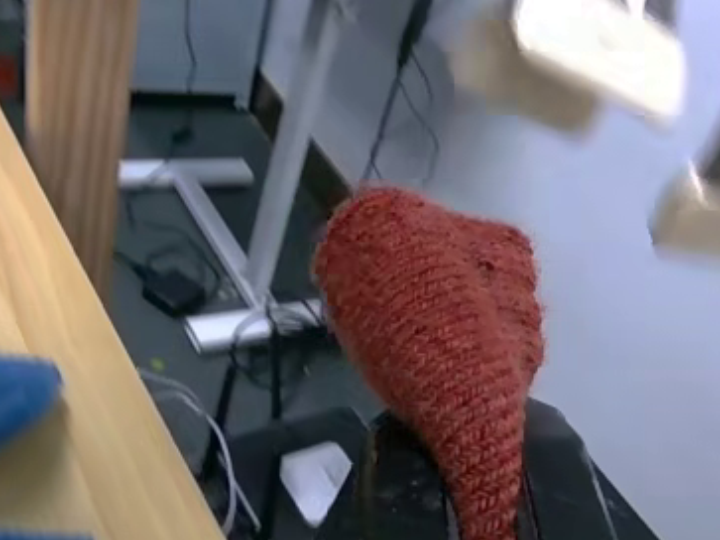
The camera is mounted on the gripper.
> Does the knitted rust-red sock at (439, 310) sit beyond the 150 mm mark from the camera?
No.
> Does point (2, 130) sit beyond the 300 mm mark from the camera?
Yes.
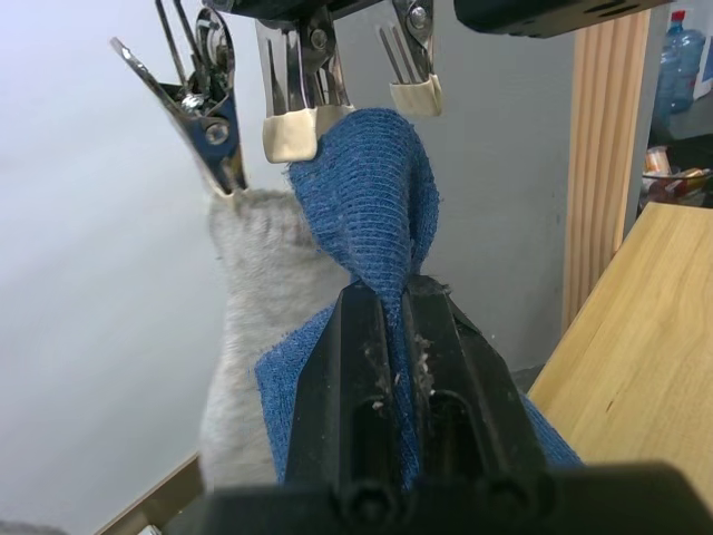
> Does point (64, 201) sit beyond the 360 mm mark from the camera?
Yes.
> Does the soft blue ankle sock at (369, 191) sit beyond the 50 mm mark from the camera?
Yes.
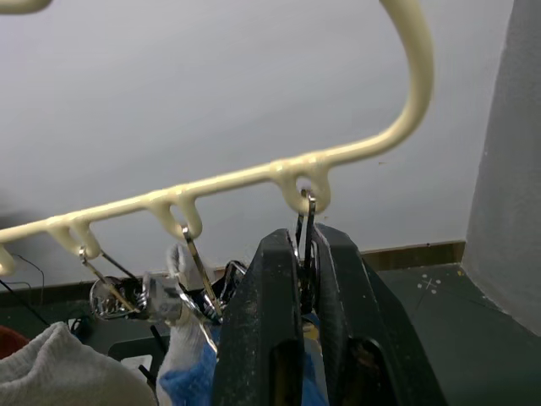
> Does point (274, 275) sit beyond the 150 mm mark from the camera?
No.
> Does point (224, 364) sit beyond the 80 mm mark from the camera?
No.
